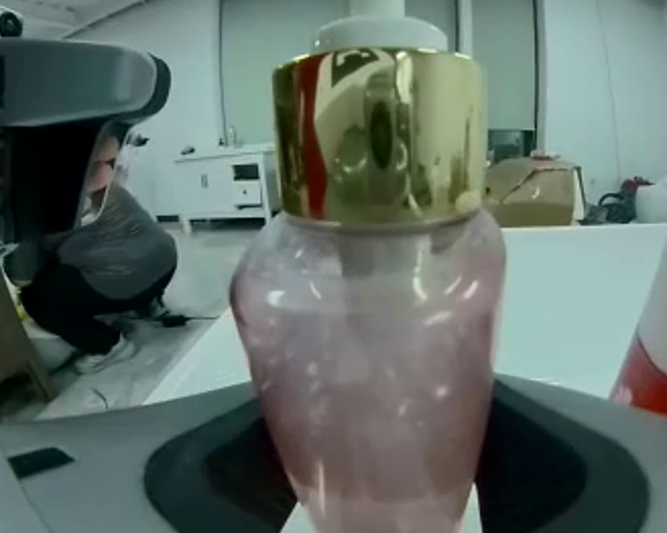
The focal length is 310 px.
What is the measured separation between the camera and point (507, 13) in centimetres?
221.8

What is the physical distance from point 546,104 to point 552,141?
0.394 metres

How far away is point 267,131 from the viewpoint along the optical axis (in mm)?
3281

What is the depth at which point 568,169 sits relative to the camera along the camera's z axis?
1408 millimetres

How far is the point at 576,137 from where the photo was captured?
2.383 m

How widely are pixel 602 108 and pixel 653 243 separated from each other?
2.879 metres

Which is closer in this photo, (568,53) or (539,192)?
(539,192)

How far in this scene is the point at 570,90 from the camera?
2.219 metres

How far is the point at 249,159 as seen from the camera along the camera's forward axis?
2.893 meters

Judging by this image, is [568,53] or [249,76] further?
[249,76]

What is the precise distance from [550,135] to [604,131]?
0.668 m

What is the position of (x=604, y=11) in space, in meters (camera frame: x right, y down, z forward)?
(2.751, -2.645, 1.739)

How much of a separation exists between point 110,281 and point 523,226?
80.60 inches

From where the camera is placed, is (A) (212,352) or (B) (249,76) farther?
(B) (249,76)

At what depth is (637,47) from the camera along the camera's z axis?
68.98 inches

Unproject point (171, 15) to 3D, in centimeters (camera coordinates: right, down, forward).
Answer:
(-208.8, -287.0, 284.9)

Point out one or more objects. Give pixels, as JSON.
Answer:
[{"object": "clear pink bottle", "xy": [375, 375]}]

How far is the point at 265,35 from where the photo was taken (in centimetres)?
285.8
